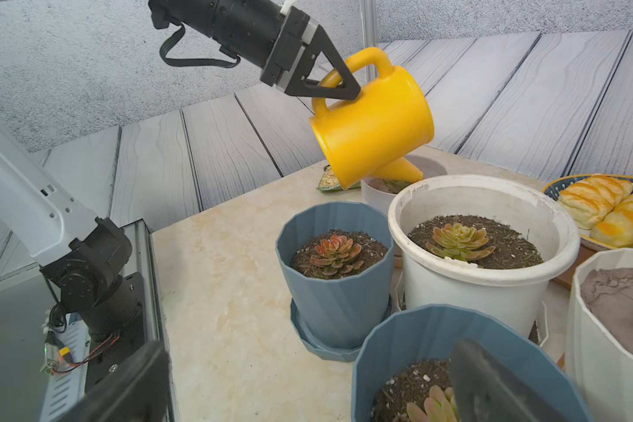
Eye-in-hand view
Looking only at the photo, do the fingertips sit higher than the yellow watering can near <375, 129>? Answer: No
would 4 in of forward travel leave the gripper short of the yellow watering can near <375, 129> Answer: Yes
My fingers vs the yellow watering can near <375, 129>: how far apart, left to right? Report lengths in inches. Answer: 2.6 in to the right
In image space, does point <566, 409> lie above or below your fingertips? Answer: Below
